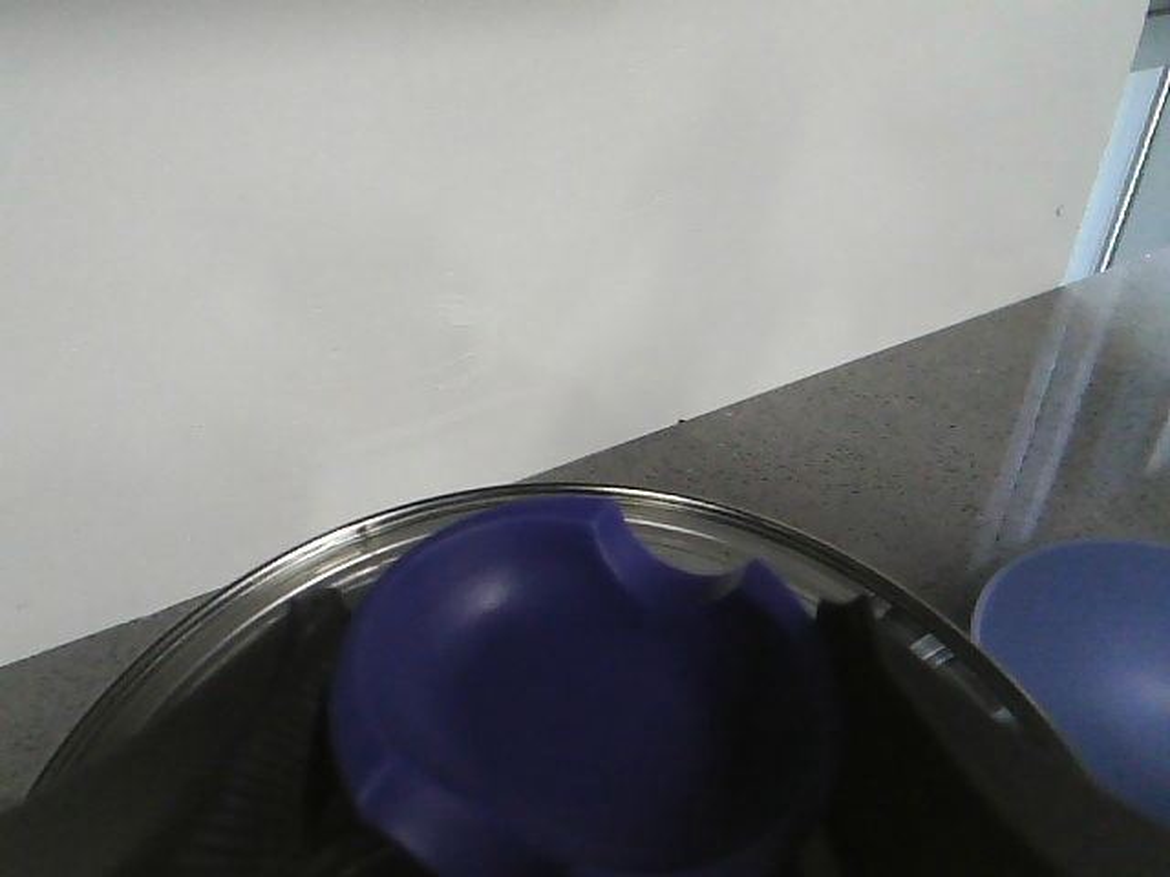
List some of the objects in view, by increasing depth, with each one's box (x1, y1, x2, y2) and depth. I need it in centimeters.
- blue bowl: [331, 497, 839, 877]; 11.7 cm
- metal pan: [38, 484, 1060, 786]; 19.5 cm
- blue bowl: [973, 541, 1170, 824]; 34.2 cm

